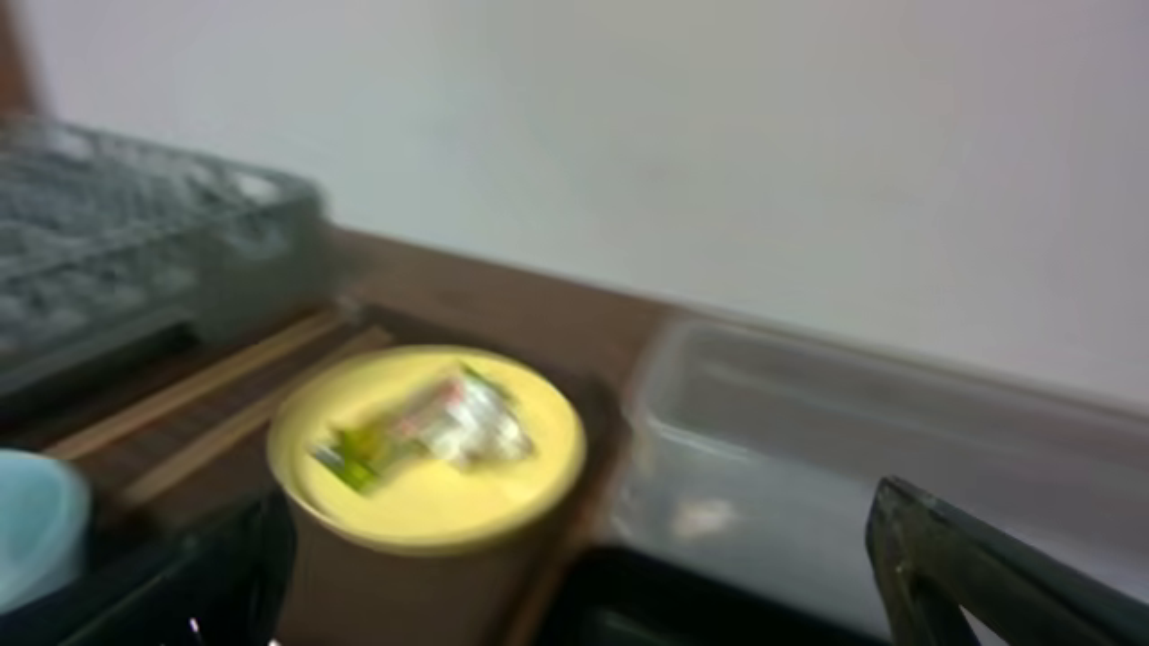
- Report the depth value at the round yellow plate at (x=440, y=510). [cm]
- 33 cm.
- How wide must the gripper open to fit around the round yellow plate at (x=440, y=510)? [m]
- 0.19 m.
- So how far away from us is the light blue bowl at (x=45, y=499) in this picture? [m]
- 0.27 m.
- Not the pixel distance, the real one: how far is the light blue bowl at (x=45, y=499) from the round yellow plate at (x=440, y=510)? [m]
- 0.19 m.
